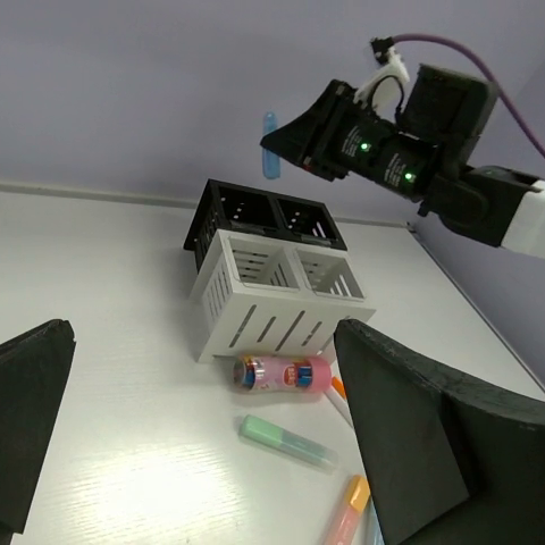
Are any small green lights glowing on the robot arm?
Yes, two of them.
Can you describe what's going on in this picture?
A black robot gripper holds a blue object near a black and white slotted organizer, with markers and a pink clear container lying on a white table.
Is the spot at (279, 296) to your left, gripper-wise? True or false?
false
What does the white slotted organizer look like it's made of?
It seems to be made of plastic.
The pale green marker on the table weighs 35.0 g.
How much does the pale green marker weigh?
35.0 g
